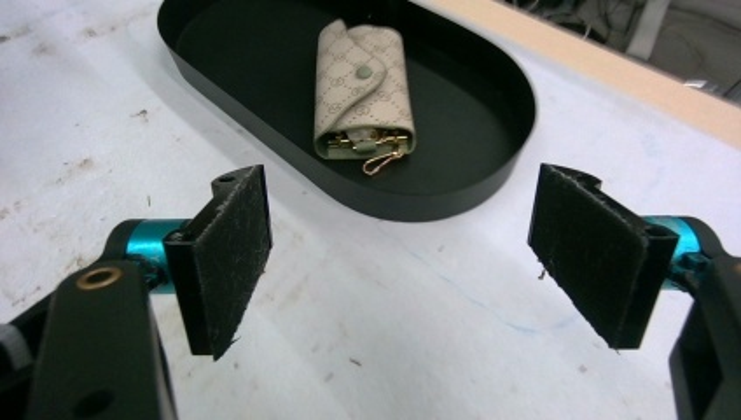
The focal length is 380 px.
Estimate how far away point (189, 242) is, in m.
0.068
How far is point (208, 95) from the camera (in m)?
0.266
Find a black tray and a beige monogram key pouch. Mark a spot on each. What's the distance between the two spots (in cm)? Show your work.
Black tray: pixel (240, 42), depth ≈ 30.9 cm
Beige monogram key pouch: pixel (364, 126), depth ≈ 22.5 cm
Offset in the image plane ≈ 13.5 cm
Depth offset = 30.9 - 22.5 = 8.4 cm
Straight-line distance = √(offset in the image plane² + depth offset²) = √(13.5² + 8.4²) = 15.9 cm
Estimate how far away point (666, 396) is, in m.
0.172
